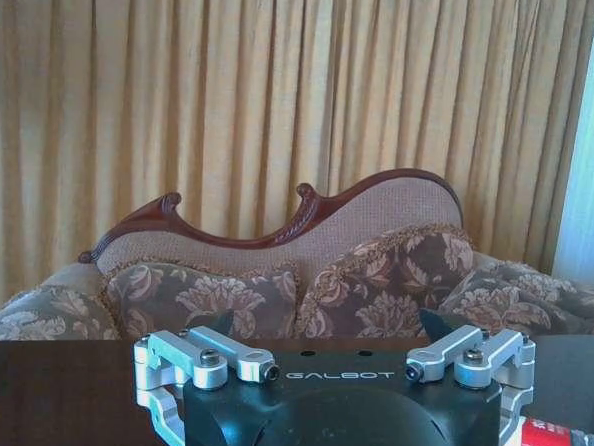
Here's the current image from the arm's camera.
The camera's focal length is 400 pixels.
[request] Range to the spot at pixel (232,304)? Reply in plain English.
[reply] Close to 1.43 m.
[request] What is the distance between the camera and the spot at pixel (350,93)? Reply in plain English.
[reply] 2.22 m from the camera.
[request] Is the spot at pixel (221,99) less than 1 m from the camera?
[reply] No
[request] depth check: the spot at pixel (410,58) vs the spot at pixel (5,255), which is farther
Reply in plain English.
[reply] The farther one is the spot at pixel (410,58).
